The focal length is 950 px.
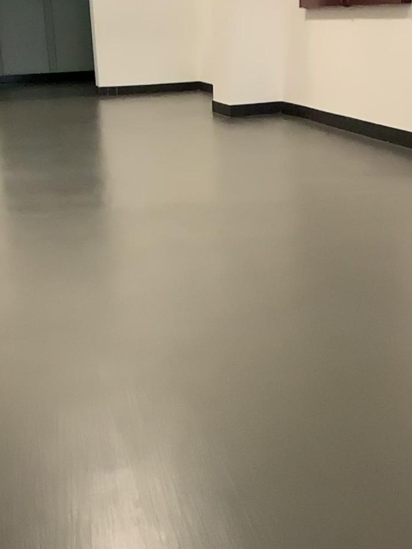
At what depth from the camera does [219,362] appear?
93.6 inches

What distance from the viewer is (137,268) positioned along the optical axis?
10.8 ft

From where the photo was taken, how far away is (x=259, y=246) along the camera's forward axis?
3.53 metres

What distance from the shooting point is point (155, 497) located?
1691 millimetres

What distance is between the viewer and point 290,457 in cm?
184

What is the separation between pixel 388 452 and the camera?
1.84m

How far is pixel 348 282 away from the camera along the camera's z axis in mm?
3036

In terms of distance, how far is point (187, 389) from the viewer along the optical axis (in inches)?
87.0

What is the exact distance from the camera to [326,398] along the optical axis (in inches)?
83.7
